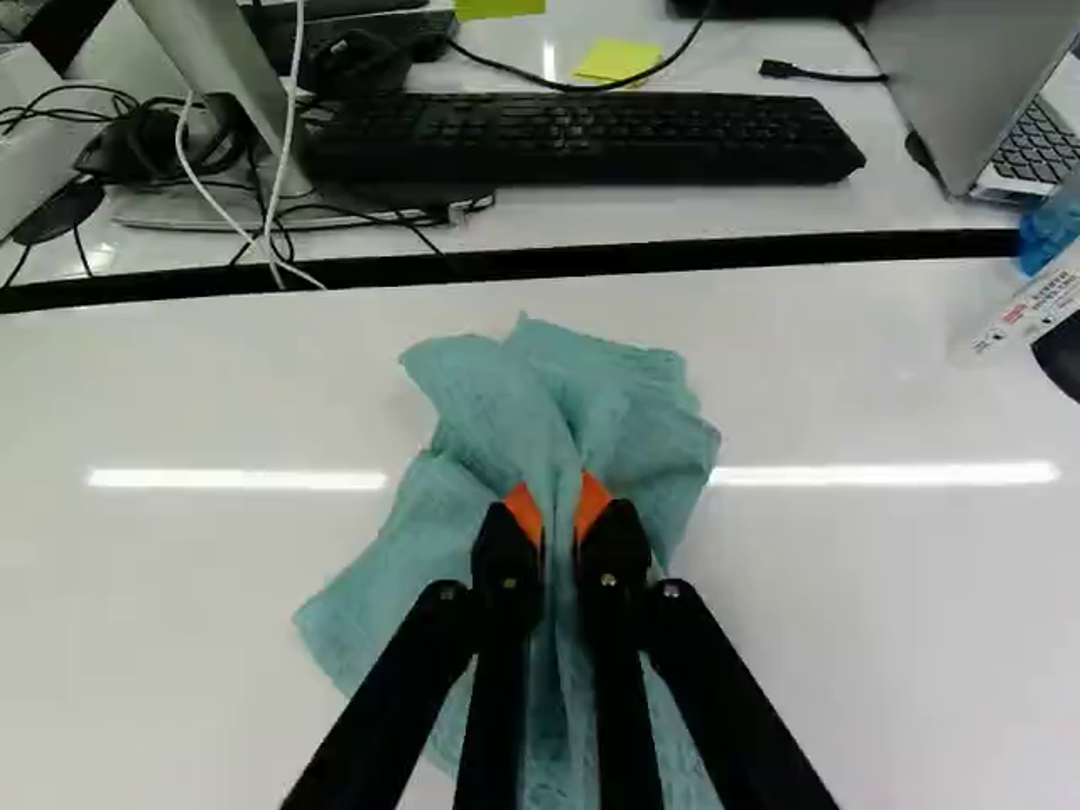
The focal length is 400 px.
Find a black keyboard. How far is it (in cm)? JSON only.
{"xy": [696, 139], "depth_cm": 31.6}
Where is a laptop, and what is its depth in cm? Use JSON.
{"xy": [966, 63], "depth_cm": 28.4}
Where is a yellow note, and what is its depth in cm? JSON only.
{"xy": [613, 59], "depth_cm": 43.5}
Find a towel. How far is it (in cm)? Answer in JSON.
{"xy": [545, 404], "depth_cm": 17.1}
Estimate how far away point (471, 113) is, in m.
0.347
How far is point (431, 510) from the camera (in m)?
0.181
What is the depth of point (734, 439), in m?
0.230
